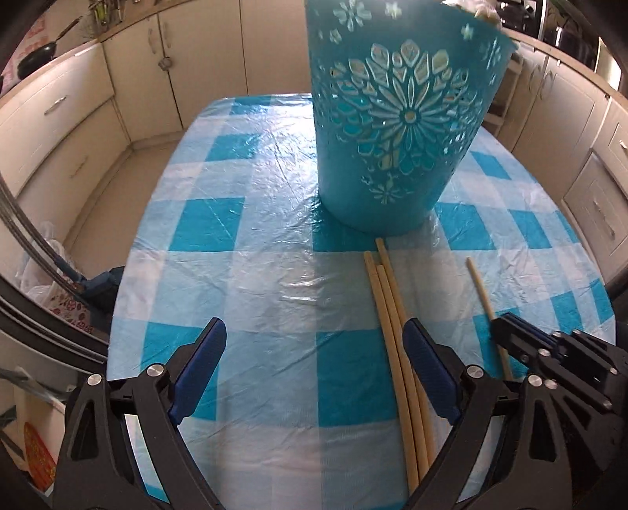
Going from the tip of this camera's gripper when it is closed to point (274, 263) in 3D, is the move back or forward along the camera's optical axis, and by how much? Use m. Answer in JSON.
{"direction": "forward", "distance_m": 0.031}

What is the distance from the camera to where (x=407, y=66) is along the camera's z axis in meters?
0.07

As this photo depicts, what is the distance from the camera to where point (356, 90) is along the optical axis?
0.09 meters

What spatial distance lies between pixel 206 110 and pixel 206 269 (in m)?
0.28

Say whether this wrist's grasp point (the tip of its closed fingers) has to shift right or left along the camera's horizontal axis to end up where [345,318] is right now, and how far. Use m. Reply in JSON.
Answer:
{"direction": "right", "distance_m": 0.021}

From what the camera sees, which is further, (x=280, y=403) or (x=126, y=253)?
(x=126, y=253)

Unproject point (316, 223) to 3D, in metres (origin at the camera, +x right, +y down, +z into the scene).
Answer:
(0.003, -0.024, 0.182)

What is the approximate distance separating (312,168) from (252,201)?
6.7cm

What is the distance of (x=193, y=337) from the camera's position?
12.9 cm

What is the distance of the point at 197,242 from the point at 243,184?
0.228 ft

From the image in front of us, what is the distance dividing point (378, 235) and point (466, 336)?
9.8 centimetres

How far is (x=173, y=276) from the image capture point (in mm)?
151

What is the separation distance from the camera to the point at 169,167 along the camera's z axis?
0.719ft

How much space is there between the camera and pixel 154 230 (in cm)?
17.3

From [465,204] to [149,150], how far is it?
1405 mm

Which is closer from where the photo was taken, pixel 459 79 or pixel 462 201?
pixel 459 79

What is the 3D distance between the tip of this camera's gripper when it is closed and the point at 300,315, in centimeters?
1.3

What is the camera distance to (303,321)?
0.14 m

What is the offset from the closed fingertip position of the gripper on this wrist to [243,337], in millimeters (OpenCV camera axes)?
(-39, 14, 1)

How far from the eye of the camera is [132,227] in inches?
28.99

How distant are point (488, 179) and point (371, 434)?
0.30 m

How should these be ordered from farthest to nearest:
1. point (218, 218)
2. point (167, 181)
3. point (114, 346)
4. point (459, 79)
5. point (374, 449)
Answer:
point (167, 181)
point (218, 218)
point (114, 346)
point (374, 449)
point (459, 79)

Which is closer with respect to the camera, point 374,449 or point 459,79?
point 459,79

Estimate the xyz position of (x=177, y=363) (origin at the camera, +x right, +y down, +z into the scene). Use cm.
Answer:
(-5.0, 4.0, 7.3)

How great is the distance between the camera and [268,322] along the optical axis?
5.44 inches

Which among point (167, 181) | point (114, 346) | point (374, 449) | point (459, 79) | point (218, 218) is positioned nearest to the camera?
point (459, 79)

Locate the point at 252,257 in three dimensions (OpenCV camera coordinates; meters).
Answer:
(-0.041, 0.001, 0.163)
